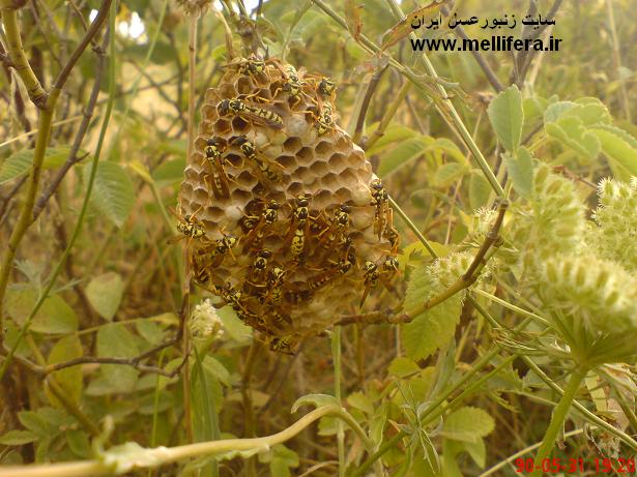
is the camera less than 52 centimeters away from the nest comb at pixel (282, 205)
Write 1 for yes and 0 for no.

1

